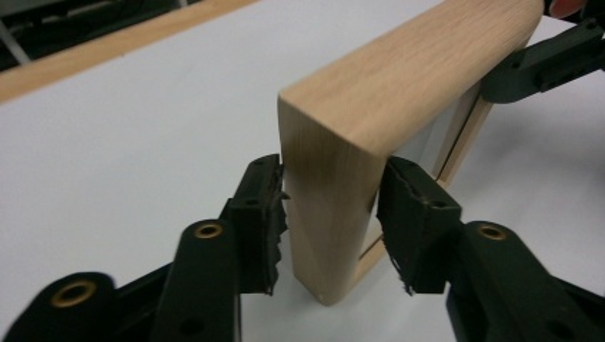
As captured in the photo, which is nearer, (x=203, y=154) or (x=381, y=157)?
(x=381, y=157)

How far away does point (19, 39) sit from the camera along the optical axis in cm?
150.5

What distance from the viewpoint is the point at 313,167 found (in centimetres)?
9.0

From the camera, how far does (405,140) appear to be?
0.282 feet

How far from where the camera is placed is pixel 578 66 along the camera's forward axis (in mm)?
124

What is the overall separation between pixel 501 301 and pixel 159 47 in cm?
36.7

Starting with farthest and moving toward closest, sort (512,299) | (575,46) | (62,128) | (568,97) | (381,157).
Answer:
1. (568,97)
2. (62,128)
3. (575,46)
4. (381,157)
5. (512,299)

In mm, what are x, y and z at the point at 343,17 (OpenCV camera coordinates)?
(50, -189, 378)

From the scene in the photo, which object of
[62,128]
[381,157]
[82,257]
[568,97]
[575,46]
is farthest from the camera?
[568,97]

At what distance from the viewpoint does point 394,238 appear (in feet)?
0.287

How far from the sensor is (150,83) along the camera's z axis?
0.287 m

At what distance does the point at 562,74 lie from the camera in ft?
0.412

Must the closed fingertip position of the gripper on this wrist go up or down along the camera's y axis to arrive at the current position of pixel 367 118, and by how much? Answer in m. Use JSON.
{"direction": "up", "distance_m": 0.021}

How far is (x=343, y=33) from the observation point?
35.2 centimetres

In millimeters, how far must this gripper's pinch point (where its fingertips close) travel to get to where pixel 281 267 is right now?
82

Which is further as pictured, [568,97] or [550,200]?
[568,97]

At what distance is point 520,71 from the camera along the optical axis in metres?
0.126

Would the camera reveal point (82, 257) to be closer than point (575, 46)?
No

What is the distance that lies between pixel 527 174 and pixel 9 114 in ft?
1.352

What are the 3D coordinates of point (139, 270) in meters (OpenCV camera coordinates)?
(-0.093, 0.056, 0.174)

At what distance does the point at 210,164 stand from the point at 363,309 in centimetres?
14.1

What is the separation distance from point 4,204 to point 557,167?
385 mm

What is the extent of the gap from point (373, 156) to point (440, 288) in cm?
3.8

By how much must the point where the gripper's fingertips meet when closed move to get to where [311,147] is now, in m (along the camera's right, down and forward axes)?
(-0.007, -0.014, -0.028)

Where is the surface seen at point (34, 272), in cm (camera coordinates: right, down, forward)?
(-15.0, 5.7, 17.2)

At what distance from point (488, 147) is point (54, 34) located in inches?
79.90

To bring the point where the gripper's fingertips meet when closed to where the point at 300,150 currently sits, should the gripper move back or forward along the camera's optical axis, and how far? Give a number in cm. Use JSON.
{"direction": "back", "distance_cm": 2.3}
